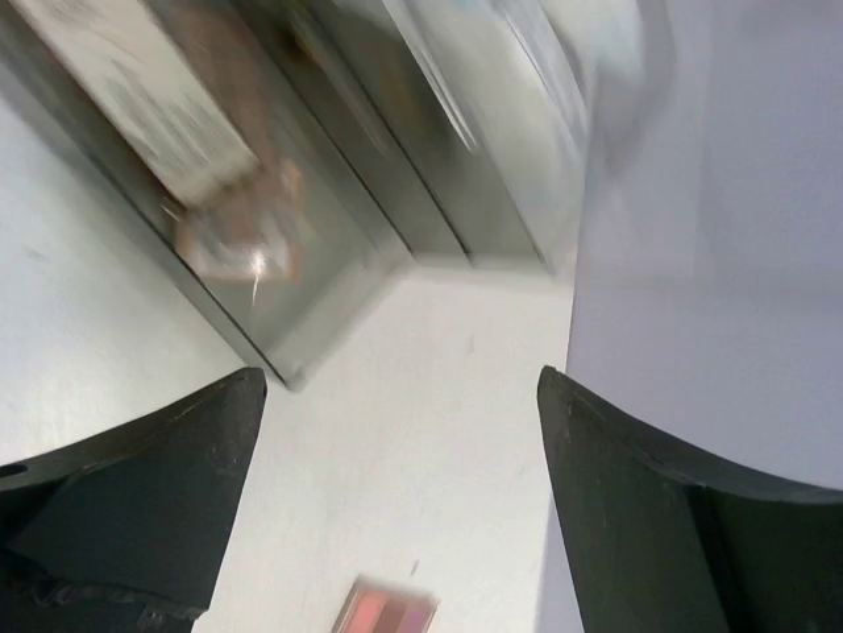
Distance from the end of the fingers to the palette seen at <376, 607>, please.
34.1 centimeters
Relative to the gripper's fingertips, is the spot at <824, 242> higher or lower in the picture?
higher
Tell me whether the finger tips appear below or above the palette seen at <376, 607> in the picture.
above
